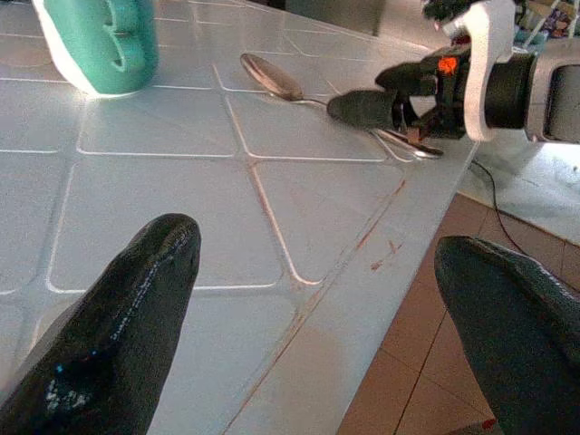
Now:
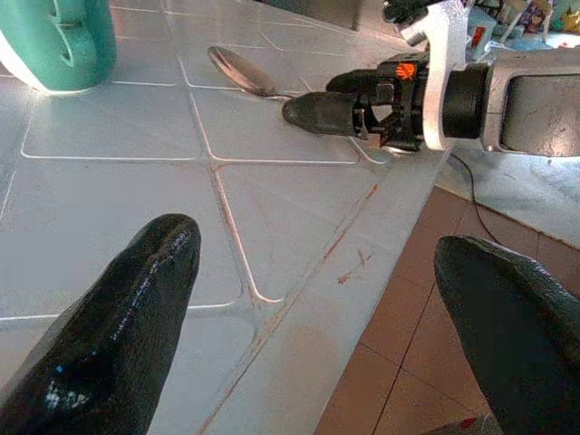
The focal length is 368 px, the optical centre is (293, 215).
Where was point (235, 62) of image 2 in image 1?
[264, 68]
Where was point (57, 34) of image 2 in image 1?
[111, 42]
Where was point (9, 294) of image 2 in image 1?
[76, 271]
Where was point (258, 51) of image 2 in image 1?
[287, 57]
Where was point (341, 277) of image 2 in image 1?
[374, 264]
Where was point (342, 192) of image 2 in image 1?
[372, 187]
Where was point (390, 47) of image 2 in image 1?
[412, 52]
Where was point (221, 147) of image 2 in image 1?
[257, 145]
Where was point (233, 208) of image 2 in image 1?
[270, 201]
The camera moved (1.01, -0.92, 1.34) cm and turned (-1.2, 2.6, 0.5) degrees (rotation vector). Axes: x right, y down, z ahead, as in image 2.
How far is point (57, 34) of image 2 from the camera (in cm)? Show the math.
Match in image 1: (111, 42)
Lens distortion: small
With the camera's turn undone = (111, 42) rotated by (1.2, -2.6, -0.5) degrees = (86, 30)
Parallax in x = 86 - 57 = 29 px
Pixels from centre = 86 - 293 = -207 px
Depth = (focal length * move right - pixels from centre * move ahead) / parallax = (368 * 1.01 - (-207) * 1.34) / 29 = (371.68 - (-277.38)) / 29 = 649.06 / 29 = 22.4 cm
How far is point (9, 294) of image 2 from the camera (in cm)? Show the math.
Match in image 1: (76, 271)
Lens distortion: small
With the camera's turn undone = (76, 271) rotated by (1.2, -2.6, -0.5) degrees = (54, 267)
Parallax in x = 54 - 9 = 45 px
Pixels from centre = 54 - 293 = -239 px
Depth = (focal length * move right - pixels from centre * move ahead) / parallax = (368 * 1.01 - (-239) * 1.34) / 45 = (371.68 - (-320.26)) / 45 = 691.94 / 45 = 15.4 cm
